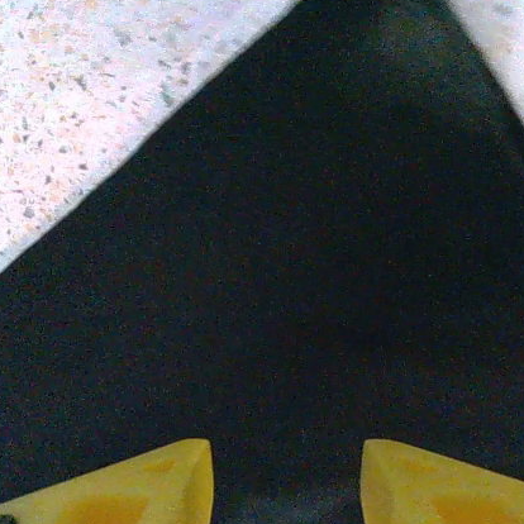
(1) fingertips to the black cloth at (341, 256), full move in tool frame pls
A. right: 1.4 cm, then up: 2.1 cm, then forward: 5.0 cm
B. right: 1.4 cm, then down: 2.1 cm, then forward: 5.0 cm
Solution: A
